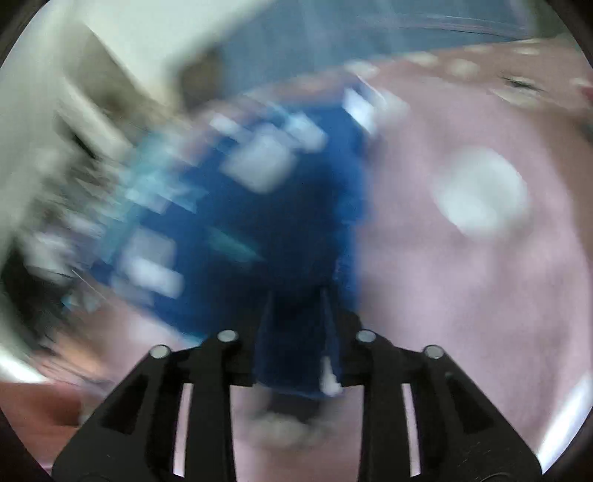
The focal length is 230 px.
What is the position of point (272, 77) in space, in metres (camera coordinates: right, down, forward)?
(-0.110, -0.724, 0.856)

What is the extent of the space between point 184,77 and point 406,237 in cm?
166.4

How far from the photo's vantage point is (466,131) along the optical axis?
0.523 feet

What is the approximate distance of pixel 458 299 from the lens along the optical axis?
10.7cm

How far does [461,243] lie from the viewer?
0.123 meters

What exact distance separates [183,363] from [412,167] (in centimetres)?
21.4

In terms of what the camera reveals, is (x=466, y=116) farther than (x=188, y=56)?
No

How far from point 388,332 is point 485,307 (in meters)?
0.064

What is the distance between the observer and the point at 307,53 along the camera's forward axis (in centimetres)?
72.7

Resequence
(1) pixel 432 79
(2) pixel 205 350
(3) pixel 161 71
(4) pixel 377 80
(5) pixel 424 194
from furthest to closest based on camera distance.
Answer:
(3) pixel 161 71 → (4) pixel 377 80 → (1) pixel 432 79 → (5) pixel 424 194 → (2) pixel 205 350

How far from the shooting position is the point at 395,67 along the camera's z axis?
1.686 ft

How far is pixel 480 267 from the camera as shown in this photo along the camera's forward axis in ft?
0.346

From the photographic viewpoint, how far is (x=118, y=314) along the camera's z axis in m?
0.337

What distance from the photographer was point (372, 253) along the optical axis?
0.160m

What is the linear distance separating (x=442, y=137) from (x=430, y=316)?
171mm

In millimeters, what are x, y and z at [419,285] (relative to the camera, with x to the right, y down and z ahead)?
(78, 31, 127)

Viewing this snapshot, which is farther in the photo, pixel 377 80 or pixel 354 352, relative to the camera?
pixel 377 80

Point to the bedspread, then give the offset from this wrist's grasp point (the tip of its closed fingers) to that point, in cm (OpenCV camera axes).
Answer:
[463,297], offset (9.8, 0.0, -2.4)
